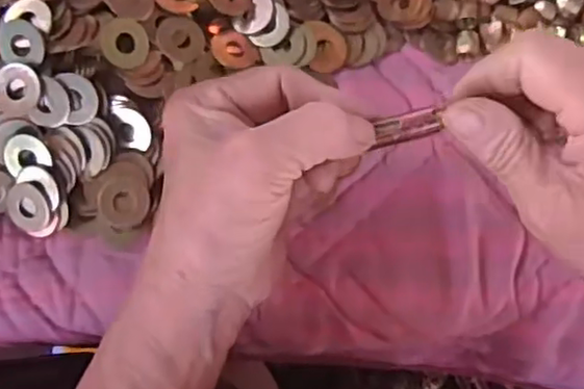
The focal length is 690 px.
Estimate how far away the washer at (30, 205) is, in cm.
33.8
